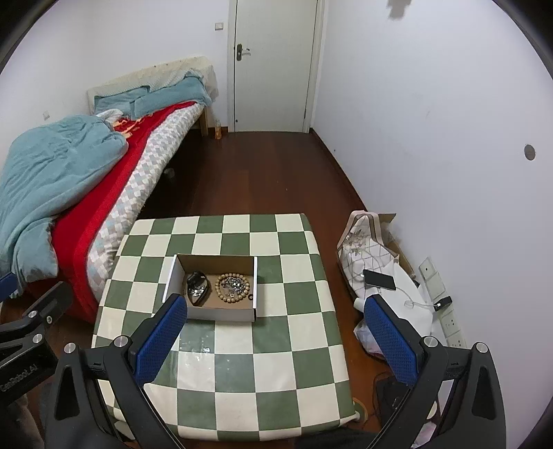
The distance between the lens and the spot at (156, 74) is 4.8 feet.
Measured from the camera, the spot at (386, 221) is 3.0 feet away.
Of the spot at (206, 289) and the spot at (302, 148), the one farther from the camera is the spot at (302, 148).
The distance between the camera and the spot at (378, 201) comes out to 3.7 feet.
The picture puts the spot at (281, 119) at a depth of 7.2 feet.
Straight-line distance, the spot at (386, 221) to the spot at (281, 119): 6.1 feet.
